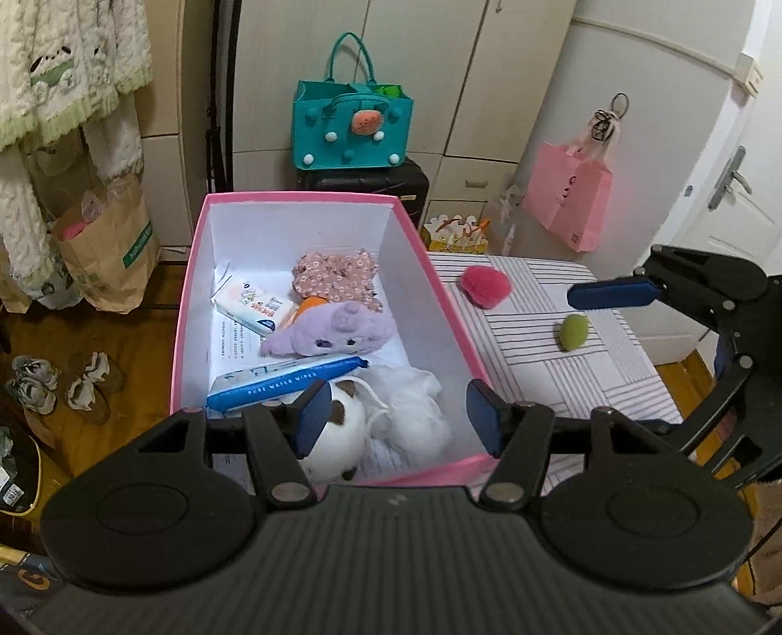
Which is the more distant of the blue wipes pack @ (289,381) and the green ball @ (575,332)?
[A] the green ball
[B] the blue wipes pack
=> A
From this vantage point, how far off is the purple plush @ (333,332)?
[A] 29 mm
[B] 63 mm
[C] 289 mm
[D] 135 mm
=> C
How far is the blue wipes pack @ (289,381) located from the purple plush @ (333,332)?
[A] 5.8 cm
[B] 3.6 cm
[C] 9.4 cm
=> A
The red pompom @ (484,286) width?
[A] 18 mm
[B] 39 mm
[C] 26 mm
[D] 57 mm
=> D
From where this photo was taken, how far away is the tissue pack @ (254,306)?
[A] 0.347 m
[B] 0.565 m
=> A
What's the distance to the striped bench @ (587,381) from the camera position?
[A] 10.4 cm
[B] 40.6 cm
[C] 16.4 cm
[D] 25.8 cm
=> B
